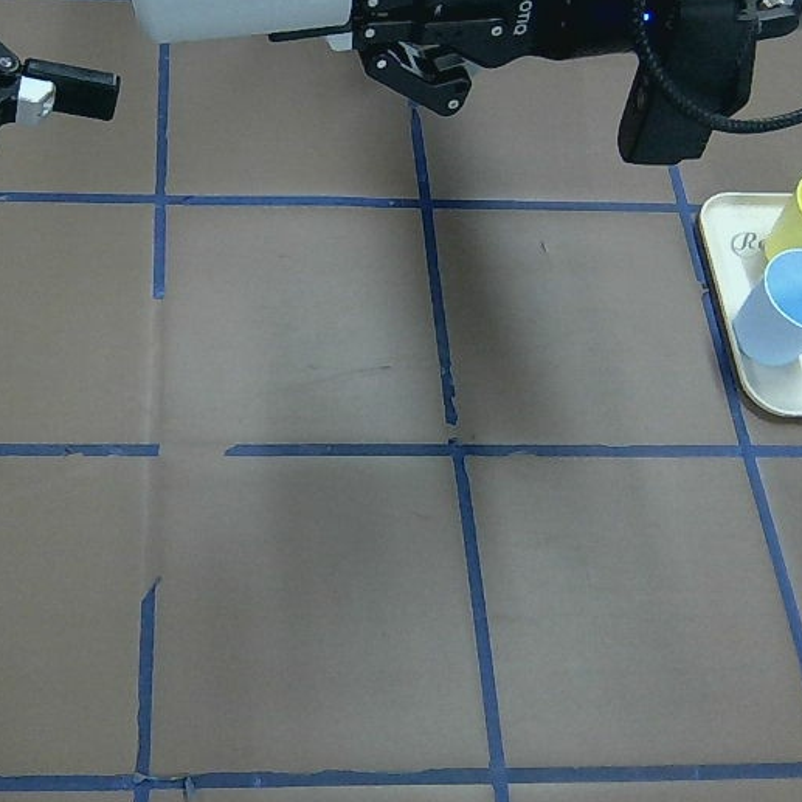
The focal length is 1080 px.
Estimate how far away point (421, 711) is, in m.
0.764
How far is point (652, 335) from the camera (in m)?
0.928
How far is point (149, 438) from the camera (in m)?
0.858
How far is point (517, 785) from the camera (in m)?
0.743
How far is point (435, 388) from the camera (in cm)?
89.0
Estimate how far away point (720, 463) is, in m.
0.868
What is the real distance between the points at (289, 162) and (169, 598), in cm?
41.2
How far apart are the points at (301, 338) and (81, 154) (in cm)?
27.2
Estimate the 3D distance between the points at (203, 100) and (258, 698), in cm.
54.0
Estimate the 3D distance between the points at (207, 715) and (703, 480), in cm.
43.1
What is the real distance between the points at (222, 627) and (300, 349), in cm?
23.6
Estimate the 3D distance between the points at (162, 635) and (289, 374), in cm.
23.2
